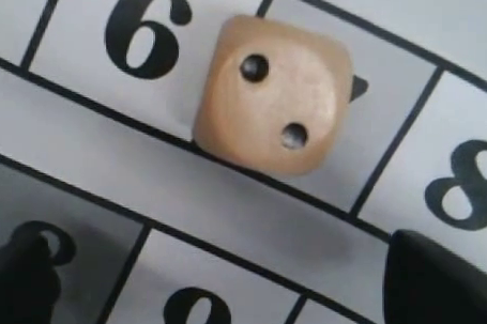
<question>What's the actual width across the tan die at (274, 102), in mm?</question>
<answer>28 mm</answer>
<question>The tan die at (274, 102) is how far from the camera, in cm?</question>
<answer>10.6 cm</answer>
